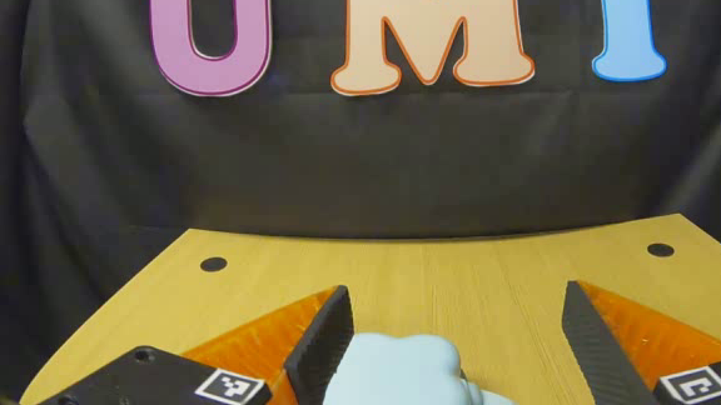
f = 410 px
- So how far away from us is the spot at pixel (337, 23) in this picture?
- Around 22.4 in.
- Determine whether the wooden table at (460, 290) is located at a distance greater than 10 in from the camera.
- Yes.
- The spot at pixel (500, 364) or the spot at pixel (363, 204), farther from camera?
- The spot at pixel (363, 204).
- Can you tell how far the spot at pixel (143, 195) is from the camera?
- Around 30.9 in.
- Could you estimate how far the spot at pixel (522, 16) is from the camera?
- Around 20.8 in.
- What is the true 3D distance from the spot at pixel (522, 16) to the wooden table at (460, 290)?
- Around 19.9 in.
- the camera and the spot at pixel (437, 241) less than 20 in apart?
- No.
- Less than 64 in from the camera: is that where the spot at pixel (149, 146) is?
- Yes.
